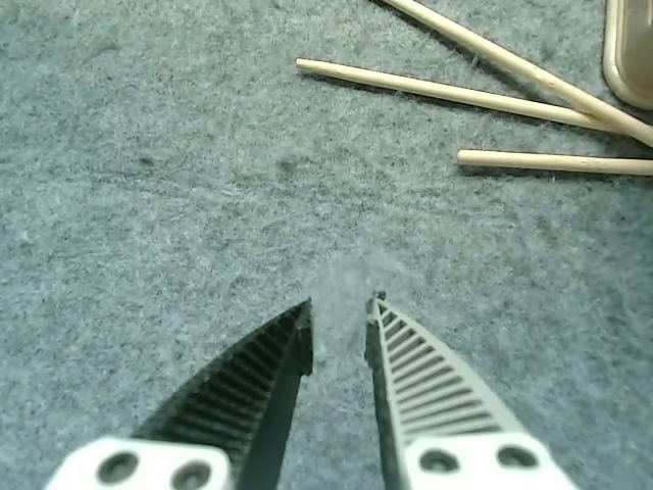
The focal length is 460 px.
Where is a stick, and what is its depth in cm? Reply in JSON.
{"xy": [484, 99], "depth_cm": 18.3}
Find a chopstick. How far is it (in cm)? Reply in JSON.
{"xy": [467, 157], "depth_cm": 17.7}
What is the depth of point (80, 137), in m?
0.206
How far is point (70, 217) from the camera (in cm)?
19.6
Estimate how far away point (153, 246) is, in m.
0.189
